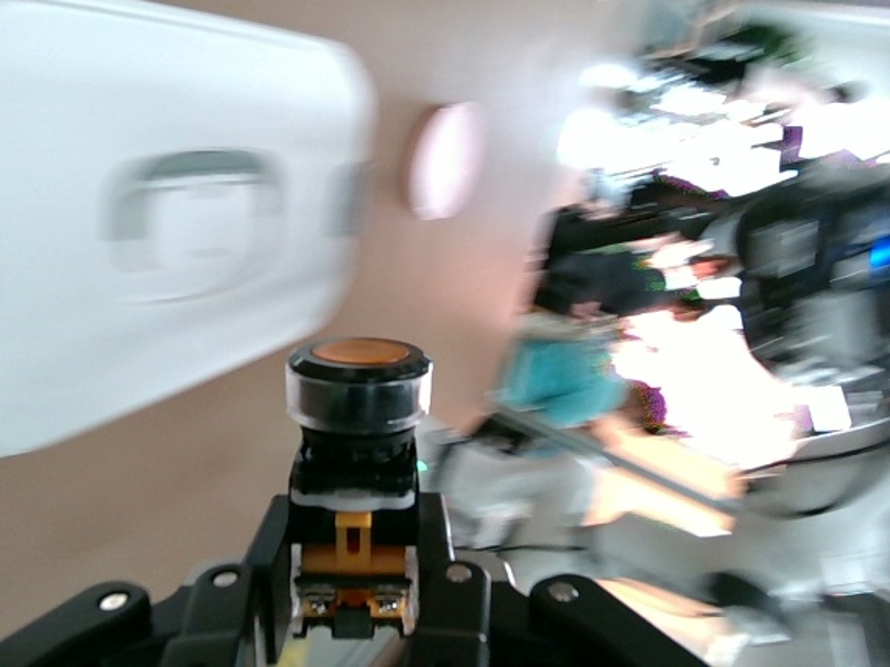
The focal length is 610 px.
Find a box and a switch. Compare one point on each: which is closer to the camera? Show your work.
Box: pixel (66, 279), depth ≈ 31.2 cm
Switch: pixel (357, 434), depth ≈ 13.4 cm
Comparison: 13.4 < 31.2
Answer: switch
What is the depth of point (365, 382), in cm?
13.2
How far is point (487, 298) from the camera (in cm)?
143.2
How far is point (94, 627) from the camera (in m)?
0.102
